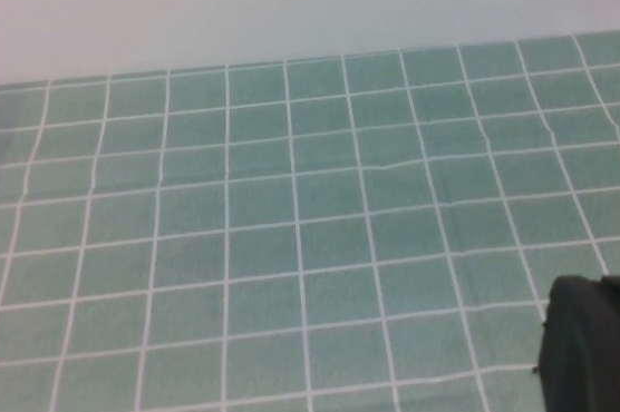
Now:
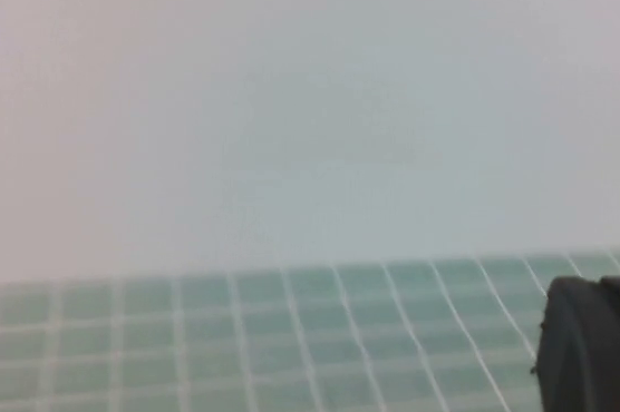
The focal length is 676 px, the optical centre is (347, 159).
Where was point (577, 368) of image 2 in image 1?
on the gripper
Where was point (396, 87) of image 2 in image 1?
out of view
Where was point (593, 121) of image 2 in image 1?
out of view
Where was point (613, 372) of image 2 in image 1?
on the gripper
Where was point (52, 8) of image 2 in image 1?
out of view
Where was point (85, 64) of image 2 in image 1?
out of view
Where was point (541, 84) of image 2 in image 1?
out of view
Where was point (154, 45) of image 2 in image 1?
out of view
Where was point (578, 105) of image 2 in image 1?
out of view
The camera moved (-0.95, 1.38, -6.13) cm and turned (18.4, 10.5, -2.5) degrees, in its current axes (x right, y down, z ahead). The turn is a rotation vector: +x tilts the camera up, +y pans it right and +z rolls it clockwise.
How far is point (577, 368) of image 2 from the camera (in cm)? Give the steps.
Match in image 1: it moves with the camera, so can't triangulate
Estimated depth ~ 9.5 cm
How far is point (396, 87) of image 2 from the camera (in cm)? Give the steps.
Match in image 1: out of view, so can't triangulate
Estimated depth ~ 56.9 cm
